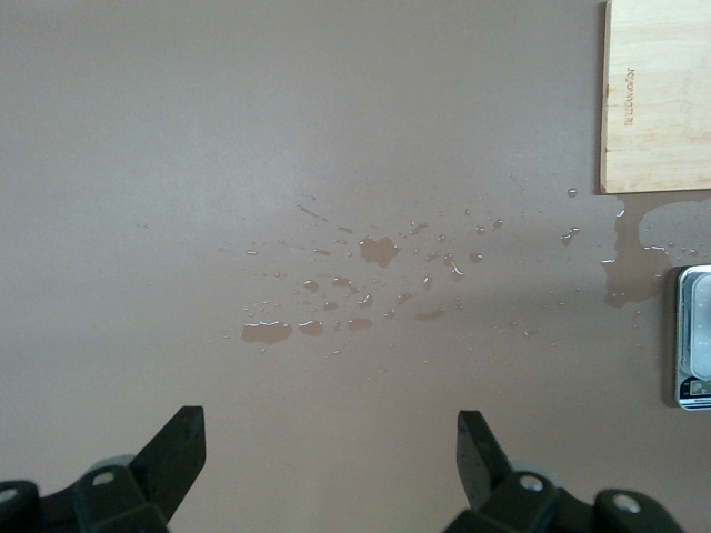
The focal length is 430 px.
Query: how far away is pixel (693, 203) from the camera in this shot
I need it in millimetres.
Result: 572
Query: From the viewpoint of this shot, is pixel (288, 122) under 800mm away?
Result: Yep
Query: How far off is pixel (692, 237) from whoever took this picture? I need it in millimetres.
Result: 578
